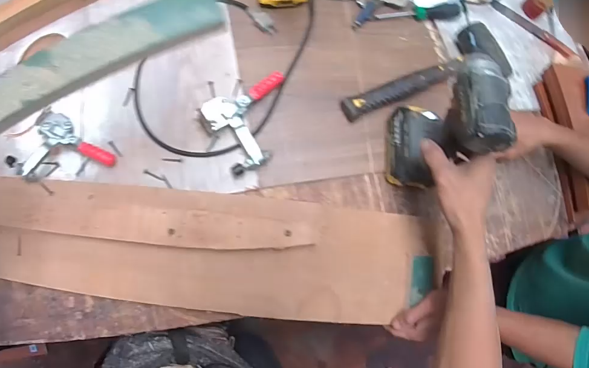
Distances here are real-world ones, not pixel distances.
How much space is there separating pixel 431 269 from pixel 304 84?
33.6cm

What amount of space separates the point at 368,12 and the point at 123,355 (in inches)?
27.86

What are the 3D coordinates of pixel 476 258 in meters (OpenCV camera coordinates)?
(0.205, 0.077, 0.374)

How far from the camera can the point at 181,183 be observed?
0.515 m

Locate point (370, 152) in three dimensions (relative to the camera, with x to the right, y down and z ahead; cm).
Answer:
(11.9, -5.0, 57.0)

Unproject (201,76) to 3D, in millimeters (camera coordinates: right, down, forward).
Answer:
(-138, -167, 545)

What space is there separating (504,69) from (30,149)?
2.715 ft

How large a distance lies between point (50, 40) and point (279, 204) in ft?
1.612

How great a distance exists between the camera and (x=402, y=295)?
511mm

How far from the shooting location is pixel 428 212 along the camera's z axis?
0.569 meters

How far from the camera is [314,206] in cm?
49.7

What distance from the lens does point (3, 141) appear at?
1.639 feet

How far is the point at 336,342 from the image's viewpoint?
1.288m

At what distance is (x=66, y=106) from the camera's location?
1.671ft

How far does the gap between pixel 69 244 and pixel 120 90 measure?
9.83 inches

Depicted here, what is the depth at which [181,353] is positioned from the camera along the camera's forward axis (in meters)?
0.477

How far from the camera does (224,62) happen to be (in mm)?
559
